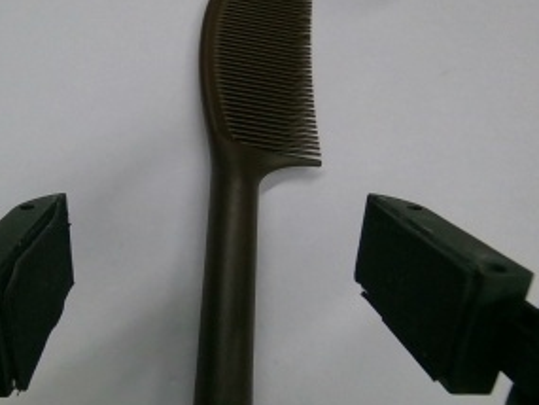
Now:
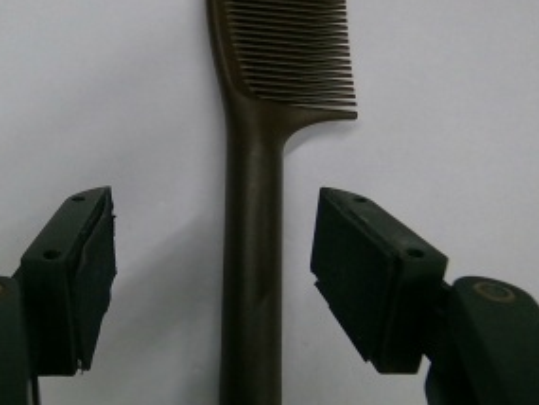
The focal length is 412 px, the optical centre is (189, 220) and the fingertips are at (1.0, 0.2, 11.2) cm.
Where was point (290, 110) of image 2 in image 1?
[266, 154]
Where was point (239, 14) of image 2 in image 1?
[226, 79]
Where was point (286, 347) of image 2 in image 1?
[258, 364]
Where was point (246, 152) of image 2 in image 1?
[228, 183]
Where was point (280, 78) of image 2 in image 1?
[258, 129]
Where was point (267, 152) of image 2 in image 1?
[246, 185]
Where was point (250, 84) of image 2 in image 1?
[232, 132]
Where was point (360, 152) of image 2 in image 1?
[324, 196]
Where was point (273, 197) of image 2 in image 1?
[248, 224]
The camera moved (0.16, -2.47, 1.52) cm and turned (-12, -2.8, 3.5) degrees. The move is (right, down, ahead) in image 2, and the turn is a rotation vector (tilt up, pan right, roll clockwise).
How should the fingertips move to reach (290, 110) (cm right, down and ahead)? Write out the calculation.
Match in image 1: (266, 154)
Lens distortion: small
Corrected for the turn = (266, 154) rotated by (12, 2.8, -3.5) degrees = (285, 54)
Shift in y = 54 - 110 = -56 px
Pixels from centre = 54 - 220 = -166 px
Depth = (focal length * move down - pixels from centre * move ahead) / shift = (412 * (-2.47) - (-166) * 1.52) / (-56) = (-1017.64 - (-252.32)) / (-56) = -765.32 / (-56) = 13.7 cm
Right of the camera = (x - centre x) * depth / focal length = (290 - 189) * 13.7 / 412 = 3.4 cm
Down from the camera = (y - centre y) * depth / focal length = (110 - 220) * 13.7 / 412 = -3.7 cm
Offset = (right, down, depth) - fingertips = (3.4, -3.7, 13.7) - (1.0, 0.2, 11.2) = (2.4, -3.9, 2.5) cm
If I closed now, would that point be between the fingertips? no
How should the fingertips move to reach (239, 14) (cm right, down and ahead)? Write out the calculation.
Match in image 1: (226, 79)
Lens distortion: small
Corrected for the turn = (226, 79) rotated by (12, 2.8, -3.5) degrees = (239, -31)
Shift in y = -31 - 14 = -45 px
Pixels from centre = -31 - 220 = -251 px
Depth = (focal length * move down - pixels from centre * move ahead) / shift = (412 * (-2.47) - (-251) * 1.52) / (-45) = (-1017.64 - (-381.52)) / (-45) = -636.12 / (-45) = 14.1 cm
Right of the camera = (x - centre x) * depth / focal length = (239 - 189) * 14.1 / 412 = 1.7 cm
Down from the camera = (y - centre y) * depth / focal length = (14 - 220) * 14.1 / 412 = -7.0 cm
Offset = (right, down, depth) - fingertips = (1.7, -7.0, 14.1) - (1.0, 0.2, 11.2) = (0.7, -7.2, 2.9) cm
If I closed now, would that point be between the fingertips? no
